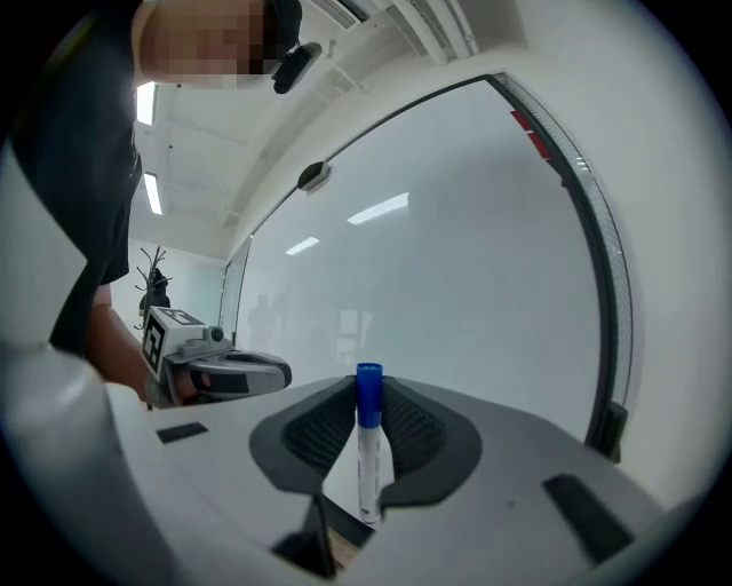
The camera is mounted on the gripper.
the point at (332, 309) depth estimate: 32.2 cm
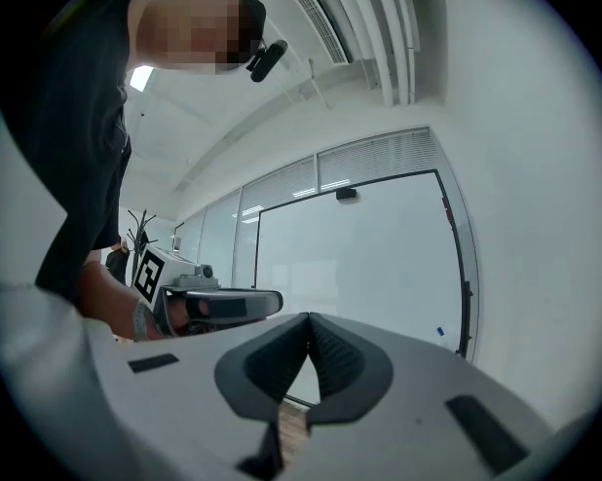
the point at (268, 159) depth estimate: 172.2 cm
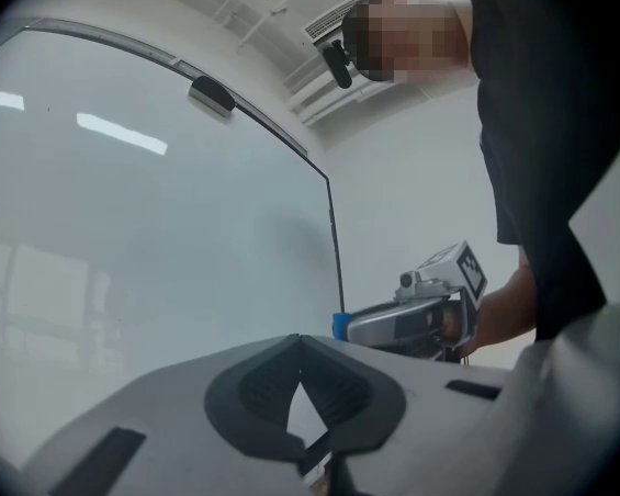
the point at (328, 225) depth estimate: 58.7 cm
